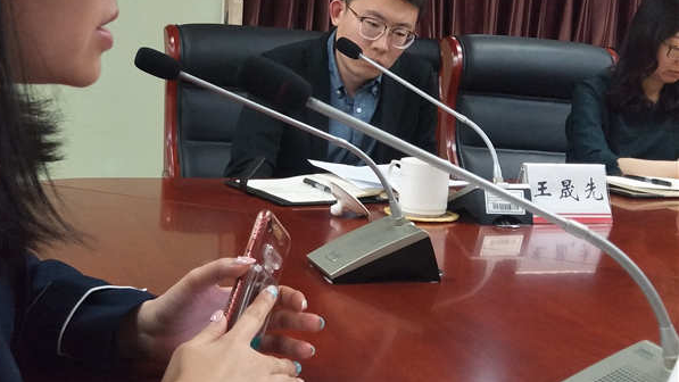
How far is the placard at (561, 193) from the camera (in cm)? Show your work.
Endpoints: (522, 180), (607, 180)
Actual size ≈ 14.7 cm
Size in pixels = 607 − 522 = 85 px
Focal length ≈ 780 px
Distance from the camera = focal length × actual size / size in pixels = 780 × 14.7 / 85 = 134.9 cm
